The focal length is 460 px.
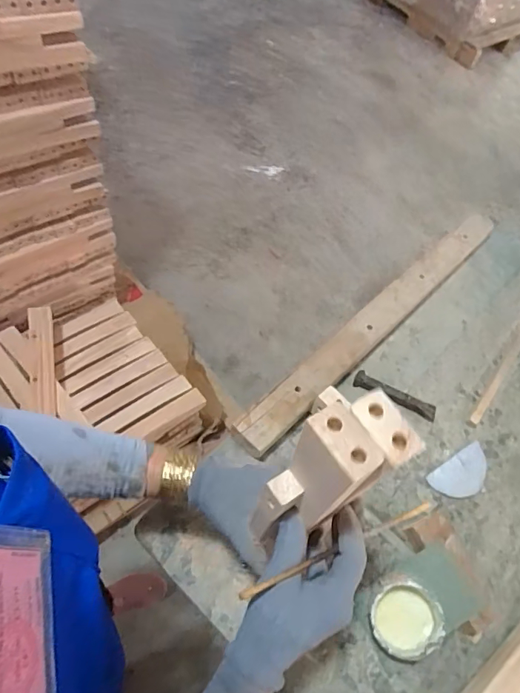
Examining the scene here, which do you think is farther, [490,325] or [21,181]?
[21,181]

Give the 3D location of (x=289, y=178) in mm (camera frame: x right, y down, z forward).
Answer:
(147, -819, 2294)

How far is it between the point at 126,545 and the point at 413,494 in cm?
93.7

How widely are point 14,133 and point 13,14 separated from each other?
0.683 ft

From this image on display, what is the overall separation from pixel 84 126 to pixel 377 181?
1.709 metres

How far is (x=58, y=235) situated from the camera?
1.211 metres

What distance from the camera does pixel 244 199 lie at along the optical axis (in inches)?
85.77

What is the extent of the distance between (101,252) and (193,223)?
2.465ft

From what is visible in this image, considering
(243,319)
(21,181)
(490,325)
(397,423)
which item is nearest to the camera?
(397,423)

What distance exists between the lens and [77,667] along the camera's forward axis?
0.273m

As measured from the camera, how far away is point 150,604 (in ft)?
4.046

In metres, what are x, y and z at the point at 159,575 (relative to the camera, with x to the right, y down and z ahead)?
(-0.282, 0.647, 1.263)

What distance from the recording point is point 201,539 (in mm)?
587

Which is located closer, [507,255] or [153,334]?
[507,255]

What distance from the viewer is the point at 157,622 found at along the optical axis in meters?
1.210

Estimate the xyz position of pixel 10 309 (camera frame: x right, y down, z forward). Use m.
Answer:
(-0.670, -0.096, 1.276)

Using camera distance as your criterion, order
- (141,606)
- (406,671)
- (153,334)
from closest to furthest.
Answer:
(406,671), (141,606), (153,334)

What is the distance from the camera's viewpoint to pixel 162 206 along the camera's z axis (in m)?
2.083

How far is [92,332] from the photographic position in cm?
124.6

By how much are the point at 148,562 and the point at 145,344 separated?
0.611 m

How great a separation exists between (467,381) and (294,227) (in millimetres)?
1465

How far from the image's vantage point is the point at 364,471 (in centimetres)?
26.5

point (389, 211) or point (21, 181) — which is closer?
point (21, 181)
